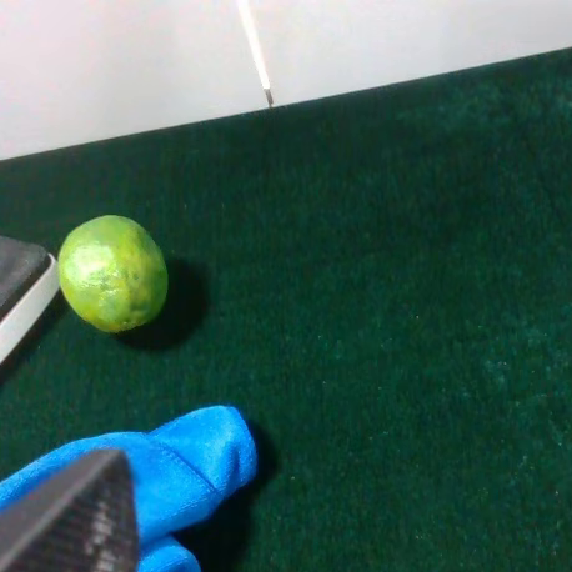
forward end effector travel left to the crumpled blue cloth @ [162, 480] - 16.4 centimeters.
side offset from the fingertips to the black-topped eraser @ [21, 281] - Left 21.7 centimeters.
the black-topped eraser @ [21, 281] distance along gripper axis - 30.9 centimeters.
